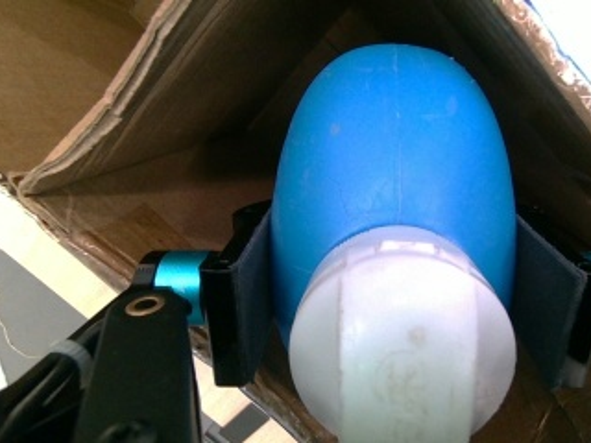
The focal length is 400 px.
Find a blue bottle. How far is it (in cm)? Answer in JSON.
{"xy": [392, 200], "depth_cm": 8.1}
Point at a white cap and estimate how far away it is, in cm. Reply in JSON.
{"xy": [403, 351], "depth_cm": 5.9}
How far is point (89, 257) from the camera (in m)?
0.085
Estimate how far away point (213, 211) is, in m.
0.131
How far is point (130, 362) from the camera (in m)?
0.057
